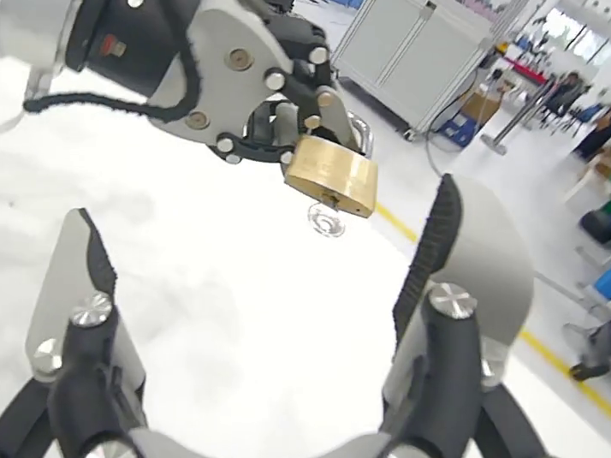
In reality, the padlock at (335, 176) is 3 cm wide.
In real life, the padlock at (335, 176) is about 5 cm long.
